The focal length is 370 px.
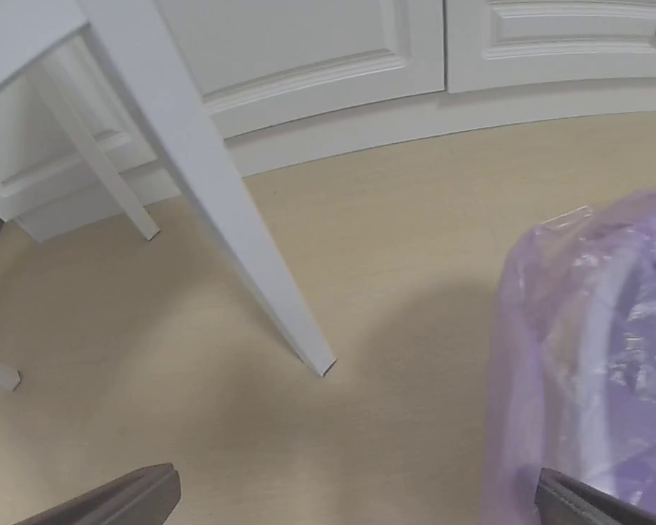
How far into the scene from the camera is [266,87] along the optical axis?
1.542 feet

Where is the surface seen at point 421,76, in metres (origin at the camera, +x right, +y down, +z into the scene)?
(0.125, -0.257, 0.471)

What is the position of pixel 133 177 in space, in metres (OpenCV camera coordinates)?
(-0.319, -0.142, 0.565)

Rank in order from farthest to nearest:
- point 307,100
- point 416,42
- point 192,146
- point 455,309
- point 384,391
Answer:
point 307,100 → point 416,42 → point 455,309 → point 384,391 → point 192,146

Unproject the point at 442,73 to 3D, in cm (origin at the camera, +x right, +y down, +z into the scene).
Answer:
(15.5, -26.3, 46.9)

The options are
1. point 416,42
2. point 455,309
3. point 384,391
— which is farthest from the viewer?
point 416,42

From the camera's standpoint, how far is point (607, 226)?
0.439 ft

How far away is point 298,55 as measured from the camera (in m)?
0.437

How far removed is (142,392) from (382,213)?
382mm

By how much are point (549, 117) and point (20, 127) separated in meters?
0.826

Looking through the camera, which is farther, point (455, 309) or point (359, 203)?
point (359, 203)

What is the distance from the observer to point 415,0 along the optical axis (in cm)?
38.7

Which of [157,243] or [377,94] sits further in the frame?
[157,243]

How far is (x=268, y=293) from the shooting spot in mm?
247

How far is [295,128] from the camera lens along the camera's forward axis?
533 mm

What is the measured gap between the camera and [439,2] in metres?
0.389

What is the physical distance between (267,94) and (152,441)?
457mm

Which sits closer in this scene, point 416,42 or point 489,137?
point 416,42

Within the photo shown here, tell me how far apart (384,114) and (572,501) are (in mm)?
542

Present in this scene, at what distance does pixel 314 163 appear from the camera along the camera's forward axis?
0.586 m

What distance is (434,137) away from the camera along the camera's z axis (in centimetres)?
56.5

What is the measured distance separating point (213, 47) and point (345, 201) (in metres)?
0.267

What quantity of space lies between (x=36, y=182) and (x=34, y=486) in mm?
465
